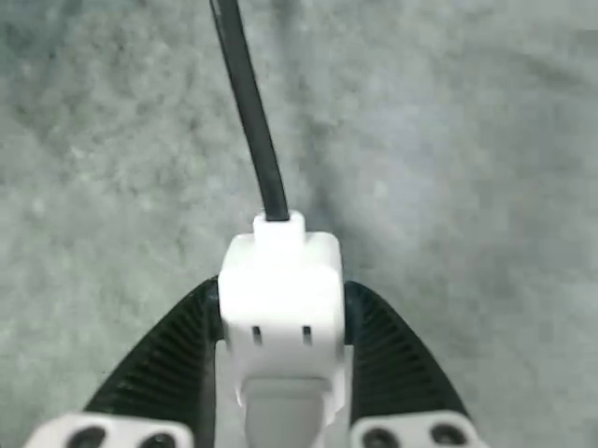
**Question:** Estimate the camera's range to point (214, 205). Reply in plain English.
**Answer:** The camera is 12.4 cm from point (214, 205).

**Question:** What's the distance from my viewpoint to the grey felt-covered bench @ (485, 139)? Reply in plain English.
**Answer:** Roughly 11.2 cm.

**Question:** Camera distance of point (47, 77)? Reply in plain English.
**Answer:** About 10.7 cm from the camera.

